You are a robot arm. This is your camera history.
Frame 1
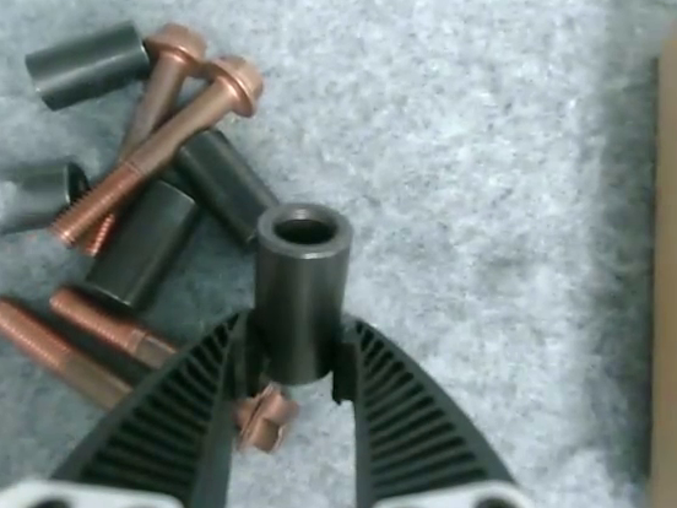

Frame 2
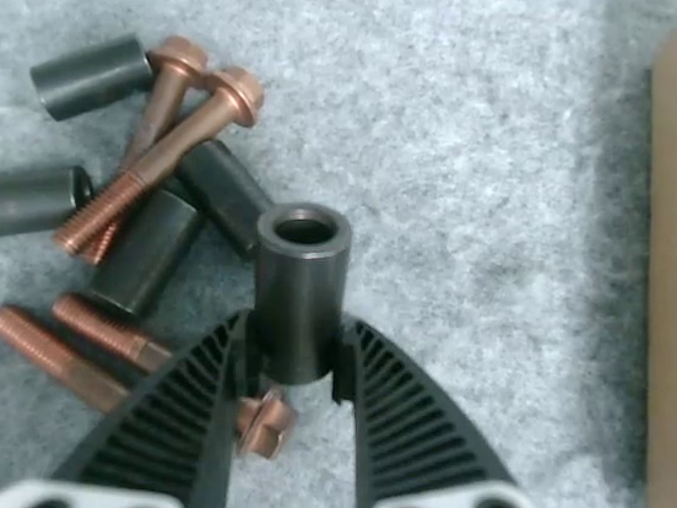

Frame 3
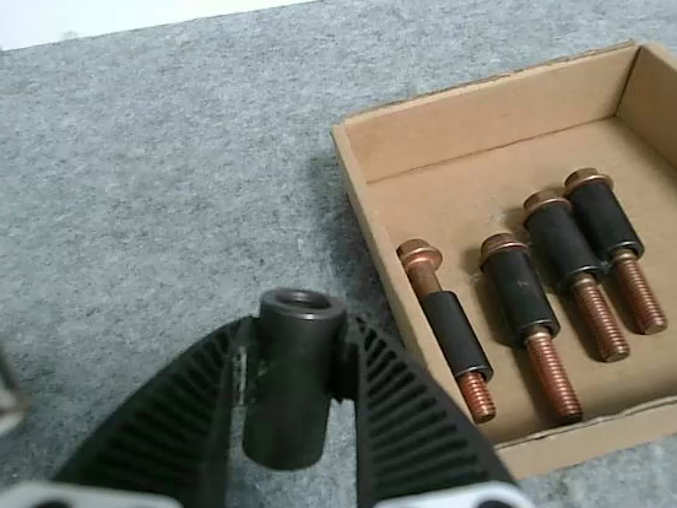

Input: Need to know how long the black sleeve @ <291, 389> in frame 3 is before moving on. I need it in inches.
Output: 1.6
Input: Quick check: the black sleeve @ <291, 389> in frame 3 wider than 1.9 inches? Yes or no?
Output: No.
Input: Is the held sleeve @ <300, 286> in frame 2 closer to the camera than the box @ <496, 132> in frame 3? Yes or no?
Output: Yes.
